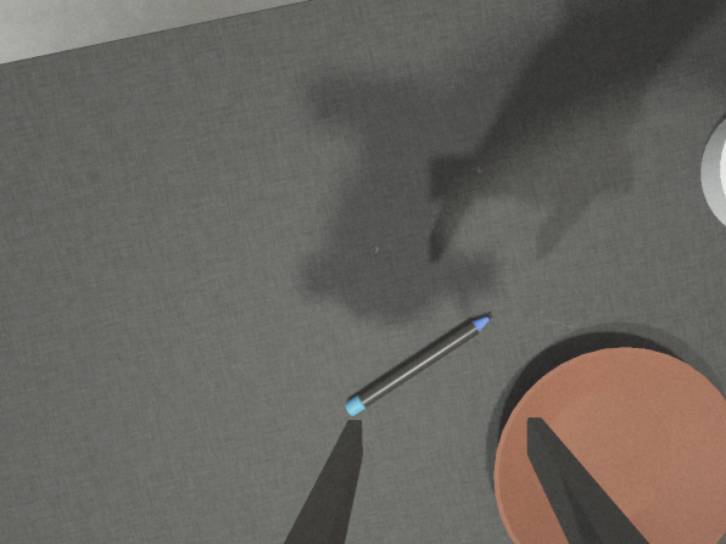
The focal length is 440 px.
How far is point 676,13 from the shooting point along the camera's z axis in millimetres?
258

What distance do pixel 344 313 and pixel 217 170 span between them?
0.395ft

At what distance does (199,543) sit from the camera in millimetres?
303

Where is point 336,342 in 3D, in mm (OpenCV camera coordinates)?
(-16, 46, 288)

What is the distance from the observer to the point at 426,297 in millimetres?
281

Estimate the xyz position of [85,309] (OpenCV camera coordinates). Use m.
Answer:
(-0.174, 0.024, 0.298)

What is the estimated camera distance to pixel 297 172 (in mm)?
282

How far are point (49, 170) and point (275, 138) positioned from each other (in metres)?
0.142

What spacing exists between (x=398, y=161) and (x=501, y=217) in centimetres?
7.5

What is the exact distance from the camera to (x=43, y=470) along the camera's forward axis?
30.7 cm

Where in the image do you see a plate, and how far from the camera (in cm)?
(630,449), 27.4 cm

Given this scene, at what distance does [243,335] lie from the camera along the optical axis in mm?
292

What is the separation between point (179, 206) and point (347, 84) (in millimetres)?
131

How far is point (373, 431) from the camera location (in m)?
0.290

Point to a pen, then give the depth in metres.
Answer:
[415, 365], 0.275 metres

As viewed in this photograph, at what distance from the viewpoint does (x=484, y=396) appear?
0.283 m
